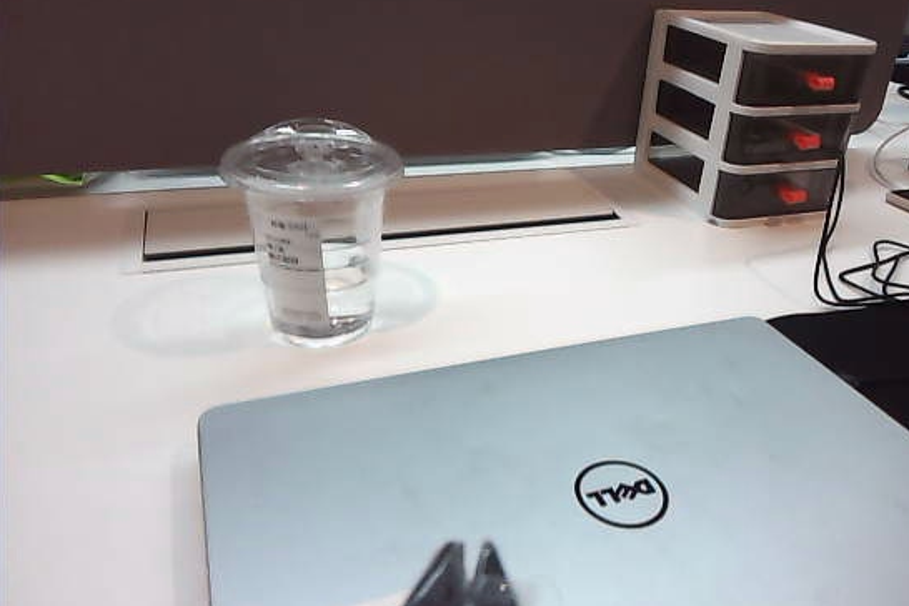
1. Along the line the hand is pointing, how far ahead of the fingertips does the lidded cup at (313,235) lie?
294 mm
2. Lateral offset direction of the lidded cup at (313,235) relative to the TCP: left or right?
left
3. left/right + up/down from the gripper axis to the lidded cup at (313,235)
left 115 mm; down 99 mm
